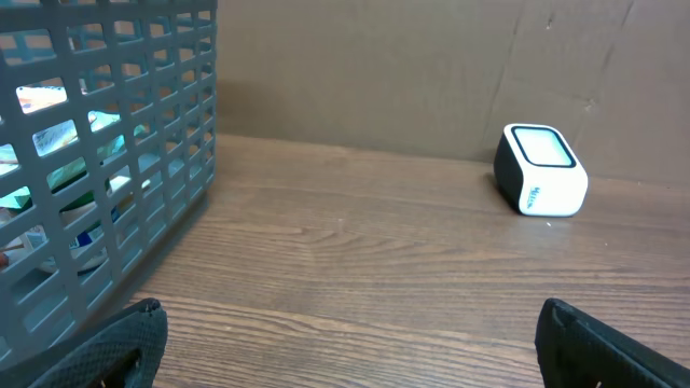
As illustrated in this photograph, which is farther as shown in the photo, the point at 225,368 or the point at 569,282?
the point at 569,282

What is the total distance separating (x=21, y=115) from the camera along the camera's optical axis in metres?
0.159

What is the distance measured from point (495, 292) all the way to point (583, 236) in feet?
0.602

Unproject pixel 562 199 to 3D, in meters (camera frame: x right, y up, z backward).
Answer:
(0.281, -0.006, -0.454)

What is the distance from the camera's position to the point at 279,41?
0.555 meters

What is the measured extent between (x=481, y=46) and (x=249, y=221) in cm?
42.1

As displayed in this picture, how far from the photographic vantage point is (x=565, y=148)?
1.573 ft

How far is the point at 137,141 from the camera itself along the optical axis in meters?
0.253

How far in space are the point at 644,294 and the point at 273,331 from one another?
368mm

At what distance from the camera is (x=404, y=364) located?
0.873 feet

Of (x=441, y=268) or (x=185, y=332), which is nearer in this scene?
(x=185, y=332)

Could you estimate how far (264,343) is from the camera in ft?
0.896

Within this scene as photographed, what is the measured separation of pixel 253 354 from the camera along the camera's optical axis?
0.867 ft

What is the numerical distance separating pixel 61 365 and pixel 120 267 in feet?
0.766

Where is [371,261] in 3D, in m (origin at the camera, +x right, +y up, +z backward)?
(0.026, -0.069, -0.366)

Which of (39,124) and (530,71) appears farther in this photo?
(530,71)

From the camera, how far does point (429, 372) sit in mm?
262
